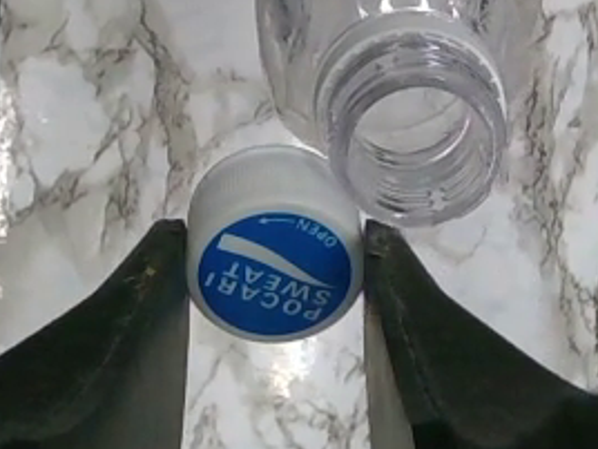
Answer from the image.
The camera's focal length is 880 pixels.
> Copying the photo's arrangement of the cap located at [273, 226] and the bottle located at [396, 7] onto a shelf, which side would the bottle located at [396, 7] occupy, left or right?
right
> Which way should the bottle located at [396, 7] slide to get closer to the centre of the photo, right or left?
left
